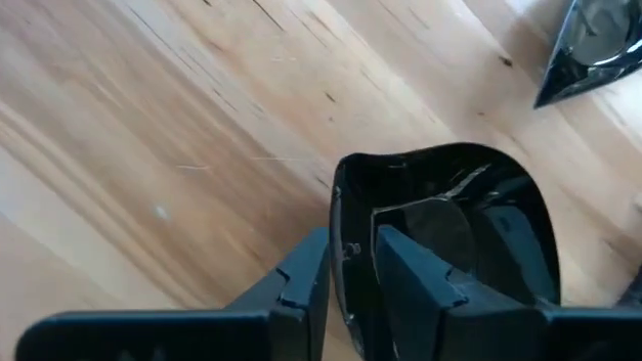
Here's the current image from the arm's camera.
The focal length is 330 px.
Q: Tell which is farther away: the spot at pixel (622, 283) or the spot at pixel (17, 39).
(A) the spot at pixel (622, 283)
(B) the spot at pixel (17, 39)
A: (A)
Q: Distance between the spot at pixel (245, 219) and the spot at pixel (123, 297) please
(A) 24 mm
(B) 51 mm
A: (B)
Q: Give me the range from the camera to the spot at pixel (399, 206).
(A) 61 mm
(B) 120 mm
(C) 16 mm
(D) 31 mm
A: (B)
